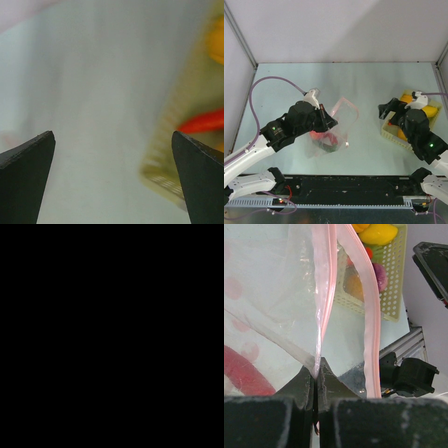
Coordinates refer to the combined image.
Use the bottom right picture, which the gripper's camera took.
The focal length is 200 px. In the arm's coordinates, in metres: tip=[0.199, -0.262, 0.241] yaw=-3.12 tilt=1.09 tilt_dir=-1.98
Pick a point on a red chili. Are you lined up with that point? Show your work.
Red chili: at (231, 363)
Spot straight below the gripper: (230, 356)
Error right in the image: about 0.001 m
Error up in the image: about -0.013 m
Image right, in the arm's axes = (cos(yaw), sin(yaw)) = (cos(-3.12), sin(-3.12)) = (-1.000, -0.022)
Image up, in the arm's axes = (-sin(yaw), cos(yaw)) = (0.022, -1.000)
Move = error right * image right + error up * image up = 0.001 * (-1.000, -0.022) + (-0.013) * (0.022, -1.000) = (-0.001, 0.013) m
Goal = tip + move = (0.199, -0.262) + (-0.001, 0.013) = (0.198, -0.249) m
Length of the move = sqrt((-0.001)^2 + 0.013^2) = 0.013 m
Lined up (within 0.02 m)? 0.013 < 0.02, so yes
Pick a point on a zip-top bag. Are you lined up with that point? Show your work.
Zip-top bag: at (236, 294)
Spot straight below the gripper: (230, 356)
Error right in the image: about 0.006 m
Error up in the image: about 0.105 m
Image right, in the arm's axes = (cos(yaw), sin(yaw)) = (cos(-3.12), sin(-3.12)) = (-1.000, -0.022)
Image up, in the arm's axes = (-sin(yaw), cos(yaw)) = (0.022, -1.000)
Move = error right * image right + error up * image up = 0.006 * (-1.000, -0.022) + 0.105 * (0.022, -1.000) = (-0.004, -0.105) m
Goal = tip + move = (0.199, -0.262) + (-0.004, -0.105) = (0.195, -0.367) m
Length of the move = sqrt((-0.004)^2 + (-0.105)^2) = 0.105 m
Lined up (within 0.02 m)? 0.105 >= 0.02, so no
